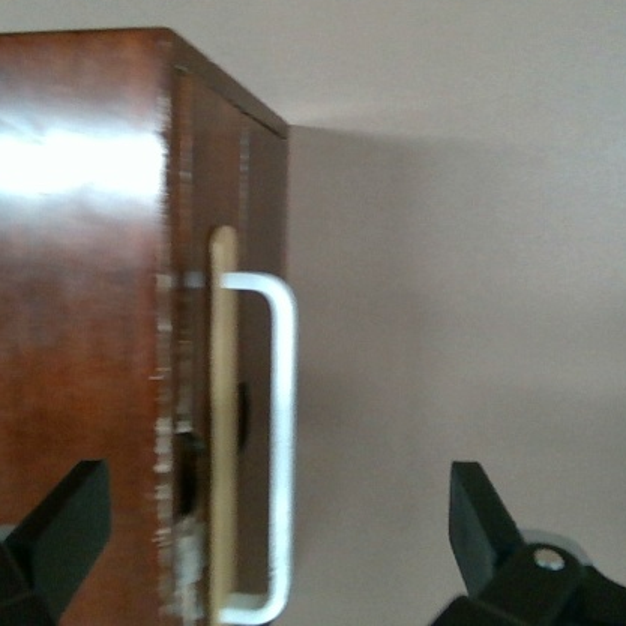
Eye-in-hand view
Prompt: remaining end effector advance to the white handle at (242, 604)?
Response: Approximately 9.4 cm

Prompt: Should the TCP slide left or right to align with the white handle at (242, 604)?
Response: Left

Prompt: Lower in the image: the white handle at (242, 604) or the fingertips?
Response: The white handle at (242, 604)

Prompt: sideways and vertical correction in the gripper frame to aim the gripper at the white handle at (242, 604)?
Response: Left 2.4 cm / down 10.0 cm

